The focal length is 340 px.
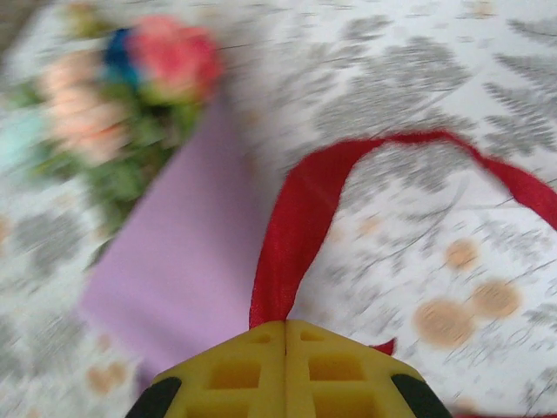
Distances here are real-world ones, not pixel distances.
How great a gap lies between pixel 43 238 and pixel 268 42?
36.4 cm

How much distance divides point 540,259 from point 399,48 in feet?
0.562

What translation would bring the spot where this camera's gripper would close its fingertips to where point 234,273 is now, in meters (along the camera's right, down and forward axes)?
(-0.031, 0.007, 0.129)

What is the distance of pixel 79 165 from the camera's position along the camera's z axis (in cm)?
32.0

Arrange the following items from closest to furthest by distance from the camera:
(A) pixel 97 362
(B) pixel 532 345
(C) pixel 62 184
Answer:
(B) pixel 532 345 < (C) pixel 62 184 < (A) pixel 97 362

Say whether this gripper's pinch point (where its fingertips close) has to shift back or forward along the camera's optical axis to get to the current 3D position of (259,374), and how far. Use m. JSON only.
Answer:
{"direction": "back", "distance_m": 0.024}

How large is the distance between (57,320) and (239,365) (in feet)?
1.547

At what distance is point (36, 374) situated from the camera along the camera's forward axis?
0.473 metres

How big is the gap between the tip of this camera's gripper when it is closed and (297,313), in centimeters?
21.4

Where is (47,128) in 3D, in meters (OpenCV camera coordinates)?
(-0.202, -0.069, 0.290)

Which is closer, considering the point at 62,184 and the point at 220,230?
the point at 220,230

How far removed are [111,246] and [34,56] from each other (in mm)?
318

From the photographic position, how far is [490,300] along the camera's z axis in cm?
23.9

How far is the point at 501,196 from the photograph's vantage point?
8.92 inches

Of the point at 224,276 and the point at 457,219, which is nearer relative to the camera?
the point at 224,276

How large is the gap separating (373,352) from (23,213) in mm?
497

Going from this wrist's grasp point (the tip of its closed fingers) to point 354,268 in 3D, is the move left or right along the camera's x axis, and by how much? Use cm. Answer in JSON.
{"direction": "right", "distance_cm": 5.8}

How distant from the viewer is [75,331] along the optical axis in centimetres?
42.4

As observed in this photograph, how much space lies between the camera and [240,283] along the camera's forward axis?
22.3 centimetres

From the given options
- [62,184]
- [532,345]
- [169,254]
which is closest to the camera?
[169,254]

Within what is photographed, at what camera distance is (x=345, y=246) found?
0.273 metres

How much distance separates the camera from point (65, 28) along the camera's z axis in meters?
0.351

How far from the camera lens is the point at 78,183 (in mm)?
379

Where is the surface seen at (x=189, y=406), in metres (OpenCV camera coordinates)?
(-0.015, 0.033, 0.056)

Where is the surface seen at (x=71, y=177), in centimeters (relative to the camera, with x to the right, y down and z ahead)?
(-23.7, -3.6, 38.1)

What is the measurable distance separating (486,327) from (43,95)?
1.276ft

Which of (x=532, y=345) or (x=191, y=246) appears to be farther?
(x=532, y=345)
